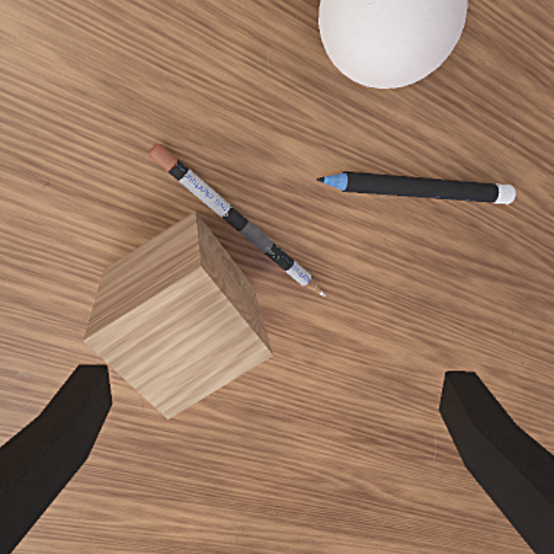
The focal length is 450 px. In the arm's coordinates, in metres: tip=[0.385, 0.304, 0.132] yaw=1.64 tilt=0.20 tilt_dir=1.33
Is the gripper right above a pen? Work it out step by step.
Pen: at (231, 215)
Going straight down, the gripper lands at: (231, 225)
Error right in the picture ≈ 0.000 m
Error up in the picture ≈ 0.006 m
Picture right, in the arm's axes = (cos(yaw), sin(yaw)) = (cos(1.64), sin(1.64)) = (-0.069, 0.998)
Picture up, in the arm's axes = (-sin(yaw), cos(yaw)) = (-0.998, -0.069)
Move = error right × picture right + error up × picture up = 0.000 × (-0.069, 0.998) + 0.006 × (-0.998, -0.069) = (-0.006, 0.000) m
Goal = tip + move = (0.385, 0.304) + (-0.006, 0.000) = (0.379, 0.304) m
Length of the move = √((-0.006)² + 0.000²) = 0.006 m
Lined up (within 0.02 m)? 0.006 < 0.02, so yes
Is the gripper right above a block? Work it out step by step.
Block: at (178, 317)
Going straight down, the gripper lands at: (231, 225)
Error right in the picture ≈ -0.026 m
Error up in the picture ≈ -0.015 m
Picture right, in the arm's axes = (cos(yaw), sin(yaw)) = (cos(1.64), sin(1.64)) = (-0.069, 0.998)
Picture up, in the arm's axes = (-sin(yaw), cos(yaw)) = (-0.998, -0.069)
Move = error right × picture right + error up × picture up = -0.026 × (-0.069, 0.998) + (-0.015) × (-0.998, -0.069) = (0.017, -0.025) m
Goal = tip + move = (0.385, 0.304) + (0.017, -0.025) = (0.402, 0.279) m
Length of the move = √(0.017² + (-0.025)²) = 0.030 m
Lined up (within 0.02 m)? 0.030 ≥ 0.02, so no
